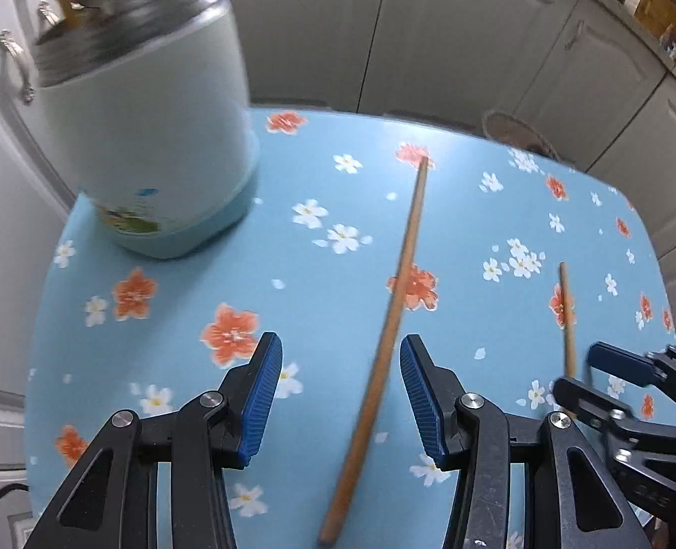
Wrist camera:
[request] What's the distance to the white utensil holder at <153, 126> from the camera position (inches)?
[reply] 3.4 inches.
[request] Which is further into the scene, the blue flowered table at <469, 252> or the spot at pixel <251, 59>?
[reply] The spot at pixel <251, 59>.
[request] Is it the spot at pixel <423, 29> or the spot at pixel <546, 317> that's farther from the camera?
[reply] The spot at pixel <423, 29>.
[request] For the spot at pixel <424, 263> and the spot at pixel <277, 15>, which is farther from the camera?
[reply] The spot at pixel <277, 15>.
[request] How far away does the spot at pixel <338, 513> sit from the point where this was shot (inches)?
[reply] 4.5 inches.
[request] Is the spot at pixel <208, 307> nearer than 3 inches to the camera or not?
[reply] No.
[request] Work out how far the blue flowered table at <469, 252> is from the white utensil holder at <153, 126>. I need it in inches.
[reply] 7.1 inches.
